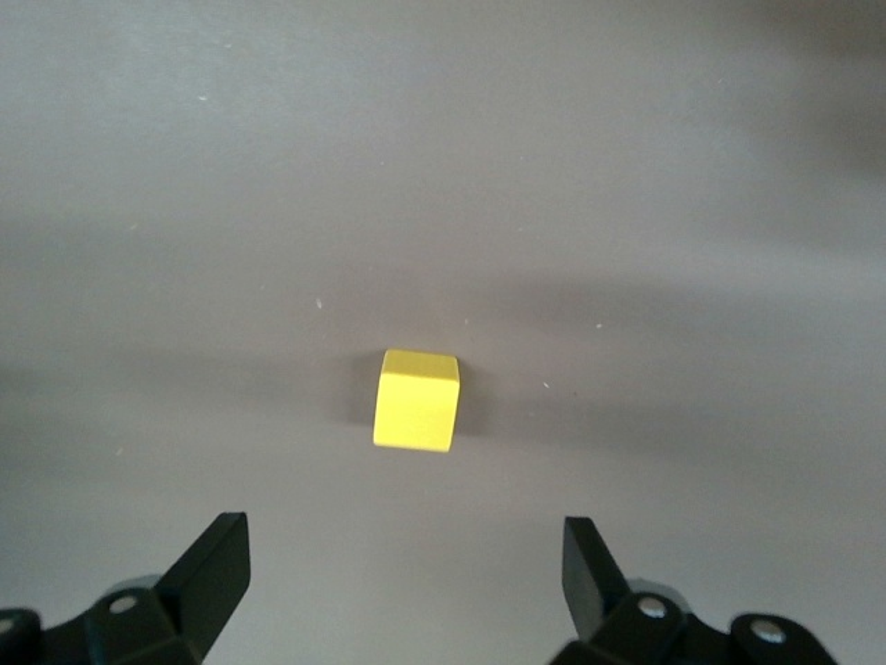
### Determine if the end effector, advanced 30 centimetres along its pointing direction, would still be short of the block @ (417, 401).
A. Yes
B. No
B.

